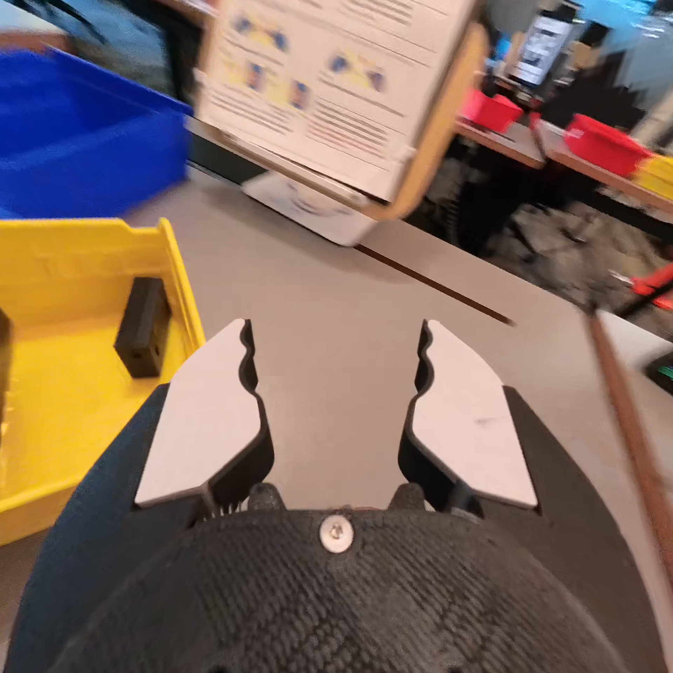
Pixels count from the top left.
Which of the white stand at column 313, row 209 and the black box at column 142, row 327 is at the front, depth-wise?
the black box
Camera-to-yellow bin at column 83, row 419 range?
around 23.2 cm
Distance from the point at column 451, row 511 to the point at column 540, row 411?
around 40.6 cm
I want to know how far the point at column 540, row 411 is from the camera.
around 38.0 cm
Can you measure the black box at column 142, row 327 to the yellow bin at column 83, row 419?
around 8.6 cm
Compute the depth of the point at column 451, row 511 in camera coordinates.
around 6.5 cm
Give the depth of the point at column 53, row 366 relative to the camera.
around 24.9 cm
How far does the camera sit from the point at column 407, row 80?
around 34.8 cm
